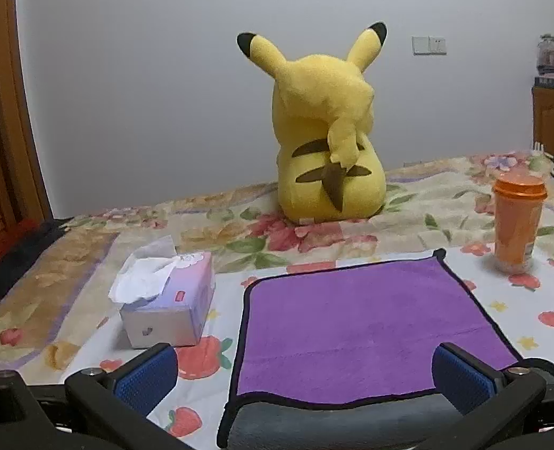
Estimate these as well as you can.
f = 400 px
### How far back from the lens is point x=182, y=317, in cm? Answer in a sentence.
The estimated depth of point x=182, y=317 from the camera is 44.1 centimeters.

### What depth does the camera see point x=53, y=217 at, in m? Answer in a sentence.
The distance from the camera to point x=53, y=217 is 1.860 meters.

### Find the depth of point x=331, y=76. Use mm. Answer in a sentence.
Relative to the camera, point x=331, y=76 sits at a depth of 742 millimeters.

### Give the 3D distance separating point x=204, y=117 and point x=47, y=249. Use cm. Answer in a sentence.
Point x=204, y=117 and point x=47, y=249 are 112.2 centimeters apart.

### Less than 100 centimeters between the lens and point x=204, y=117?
No.

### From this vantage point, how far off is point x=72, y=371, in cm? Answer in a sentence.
The range from the camera to point x=72, y=371 is 41.5 centimeters.

